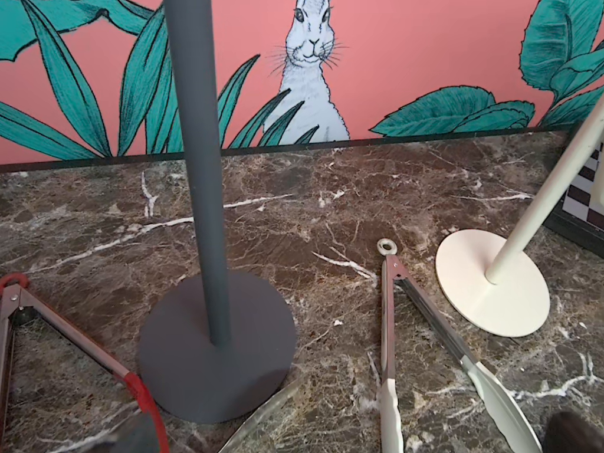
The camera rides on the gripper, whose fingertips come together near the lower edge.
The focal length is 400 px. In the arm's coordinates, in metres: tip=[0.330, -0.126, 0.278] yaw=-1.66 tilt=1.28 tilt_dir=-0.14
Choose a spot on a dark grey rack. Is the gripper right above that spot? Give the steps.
Dark grey rack: at (198, 107)
Spot straight below the gripper: below the image
Offset right in the image ≈ -0.069 m
Offset up in the image ≈ 0.132 m
Image right, in the arm's axes = (cos(yaw), sin(yaw)) = (cos(-1.66), sin(-1.66)) = (-0.089, -0.996)
Image up, in the arm's axes = (-sin(yaw), cos(yaw)) = (0.996, -0.089)
Move = offset right × image right + offset up × image up = -0.069 × (-0.089, -0.996) + 0.132 × (0.996, -0.089) = (0.138, 0.057) m
Target = tip + move = (0.330, -0.126) + (0.138, 0.057) = (0.468, -0.069) m
Length of the move = √(0.138² + 0.057²) = 0.149 m
Lined up (within 0.02 m)? 0.149 ≥ 0.02, so no
